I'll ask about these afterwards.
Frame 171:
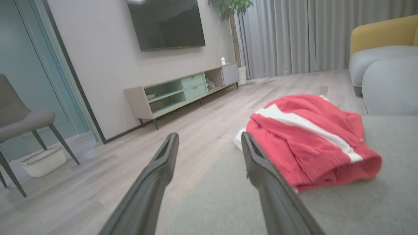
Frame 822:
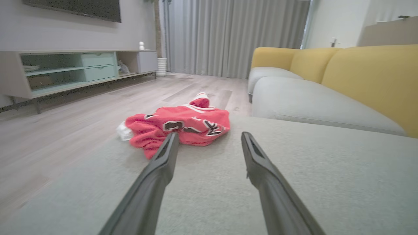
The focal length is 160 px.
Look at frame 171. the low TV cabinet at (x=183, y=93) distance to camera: 2.1m
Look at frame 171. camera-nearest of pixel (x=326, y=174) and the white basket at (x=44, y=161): pixel (x=326, y=174)
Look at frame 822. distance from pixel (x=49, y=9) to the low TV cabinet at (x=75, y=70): 0.6m
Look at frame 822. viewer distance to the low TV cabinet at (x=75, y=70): 1.7m
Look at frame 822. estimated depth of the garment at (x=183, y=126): 0.3m
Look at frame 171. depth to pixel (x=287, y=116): 0.3m
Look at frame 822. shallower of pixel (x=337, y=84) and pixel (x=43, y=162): pixel (x=43, y=162)
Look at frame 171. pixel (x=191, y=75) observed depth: 2.2m
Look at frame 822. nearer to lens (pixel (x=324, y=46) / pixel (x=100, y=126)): pixel (x=100, y=126)
